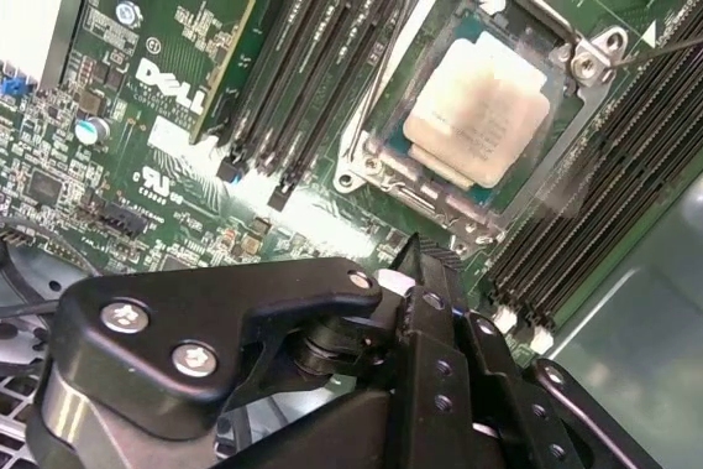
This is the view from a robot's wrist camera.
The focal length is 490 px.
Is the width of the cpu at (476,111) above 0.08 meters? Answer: Nope.
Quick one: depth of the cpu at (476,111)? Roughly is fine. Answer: Roughly 0.18 meters.
